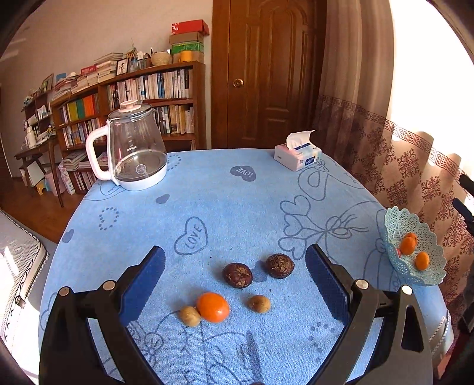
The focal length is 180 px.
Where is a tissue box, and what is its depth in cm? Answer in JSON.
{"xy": [297, 153], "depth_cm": 47.1}
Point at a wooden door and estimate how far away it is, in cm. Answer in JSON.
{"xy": [266, 71], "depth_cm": 109.3}
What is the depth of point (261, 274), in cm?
25.1
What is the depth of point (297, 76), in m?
1.09
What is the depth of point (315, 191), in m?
0.41
